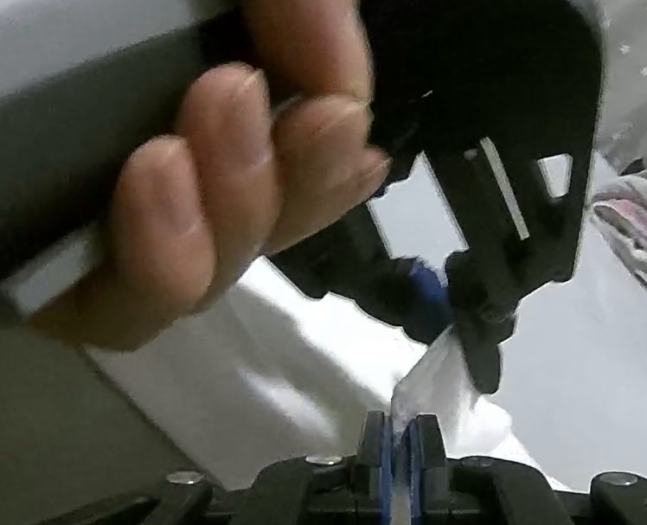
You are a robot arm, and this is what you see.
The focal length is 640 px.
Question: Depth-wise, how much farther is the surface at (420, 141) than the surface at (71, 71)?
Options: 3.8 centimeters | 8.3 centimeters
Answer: 8.3 centimeters

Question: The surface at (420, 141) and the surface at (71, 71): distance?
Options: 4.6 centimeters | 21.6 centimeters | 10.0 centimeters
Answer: 10.0 centimeters

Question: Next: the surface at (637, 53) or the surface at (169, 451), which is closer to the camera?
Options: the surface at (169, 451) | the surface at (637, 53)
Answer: the surface at (169, 451)

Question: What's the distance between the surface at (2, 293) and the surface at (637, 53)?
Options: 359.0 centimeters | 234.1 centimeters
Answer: 234.1 centimeters

